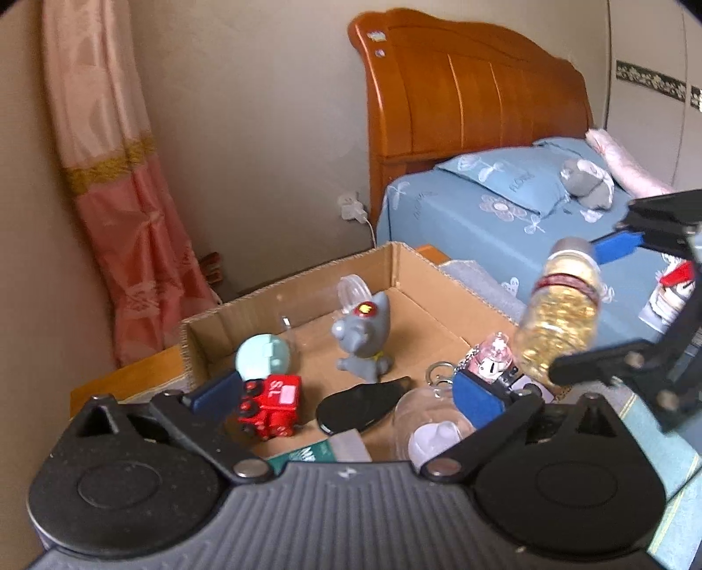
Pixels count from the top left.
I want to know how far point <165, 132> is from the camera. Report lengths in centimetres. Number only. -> 77.7
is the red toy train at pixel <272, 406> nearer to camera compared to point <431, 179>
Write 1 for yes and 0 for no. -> 1
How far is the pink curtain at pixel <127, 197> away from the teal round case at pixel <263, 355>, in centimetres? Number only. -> 54.7
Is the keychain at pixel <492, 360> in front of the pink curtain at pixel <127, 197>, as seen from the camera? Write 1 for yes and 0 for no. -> 1
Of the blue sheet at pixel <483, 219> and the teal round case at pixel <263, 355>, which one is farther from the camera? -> blue sheet
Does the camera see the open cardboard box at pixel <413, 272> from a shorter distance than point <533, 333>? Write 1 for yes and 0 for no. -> 0
